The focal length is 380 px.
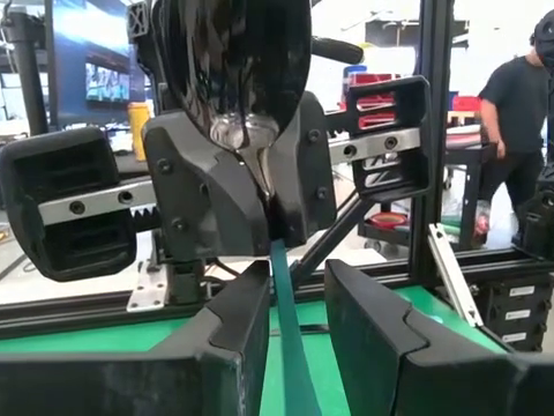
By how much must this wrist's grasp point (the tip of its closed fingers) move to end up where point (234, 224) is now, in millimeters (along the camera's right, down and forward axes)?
(-20, -15, 0)

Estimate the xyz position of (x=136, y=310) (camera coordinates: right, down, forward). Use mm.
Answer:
(-192, 140, 505)

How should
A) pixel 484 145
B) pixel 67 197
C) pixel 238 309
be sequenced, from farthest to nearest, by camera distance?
pixel 484 145 → pixel 67 197 → pixel 238 309

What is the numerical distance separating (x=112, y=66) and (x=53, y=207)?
1202mm

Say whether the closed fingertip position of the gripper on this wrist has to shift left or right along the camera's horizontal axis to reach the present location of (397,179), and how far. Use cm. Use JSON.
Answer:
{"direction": "right", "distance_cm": 5.5}

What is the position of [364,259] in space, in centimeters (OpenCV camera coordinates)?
(16.0, 9.5, 69.3)

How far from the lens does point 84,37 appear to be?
3.283ft

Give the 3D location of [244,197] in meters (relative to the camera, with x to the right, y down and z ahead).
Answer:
(-0.010, -0.003, 0.109)

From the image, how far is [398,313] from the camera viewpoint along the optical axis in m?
0.07

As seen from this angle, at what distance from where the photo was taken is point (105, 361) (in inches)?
1.36

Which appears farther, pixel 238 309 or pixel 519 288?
pixel 519 288

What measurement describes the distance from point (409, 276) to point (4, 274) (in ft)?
10.05

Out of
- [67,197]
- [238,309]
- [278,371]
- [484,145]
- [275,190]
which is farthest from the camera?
[484,145]

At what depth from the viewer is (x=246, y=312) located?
0.07 m

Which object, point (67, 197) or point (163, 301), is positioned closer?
point (67, 197)

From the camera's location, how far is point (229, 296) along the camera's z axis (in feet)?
0.26

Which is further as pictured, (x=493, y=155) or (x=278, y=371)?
(x=493, y=155)

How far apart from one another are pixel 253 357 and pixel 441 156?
541 millimetres

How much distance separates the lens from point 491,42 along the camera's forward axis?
431.0 centimetres

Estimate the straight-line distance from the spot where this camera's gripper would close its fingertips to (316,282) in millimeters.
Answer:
487

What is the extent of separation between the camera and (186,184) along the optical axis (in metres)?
0.15

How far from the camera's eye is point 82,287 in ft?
1.96

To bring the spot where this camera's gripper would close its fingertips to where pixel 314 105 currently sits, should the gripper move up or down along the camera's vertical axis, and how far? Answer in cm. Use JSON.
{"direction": "up", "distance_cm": 6.2}

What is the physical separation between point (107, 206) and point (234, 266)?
1.679ft

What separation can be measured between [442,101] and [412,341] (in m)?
0.53

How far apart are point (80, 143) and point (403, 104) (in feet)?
0.49

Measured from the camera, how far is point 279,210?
106mm
